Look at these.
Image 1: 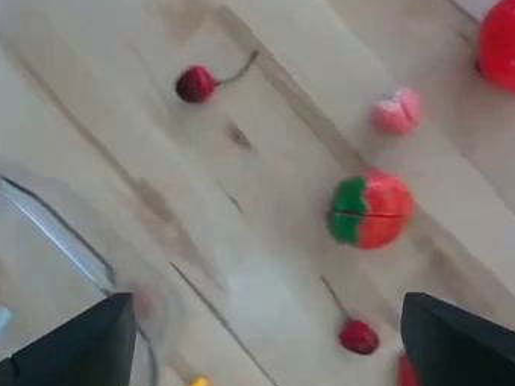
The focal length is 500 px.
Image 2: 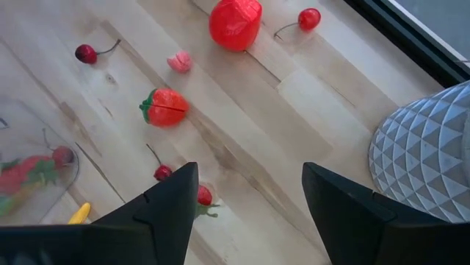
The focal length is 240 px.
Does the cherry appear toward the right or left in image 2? left
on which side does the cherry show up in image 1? right
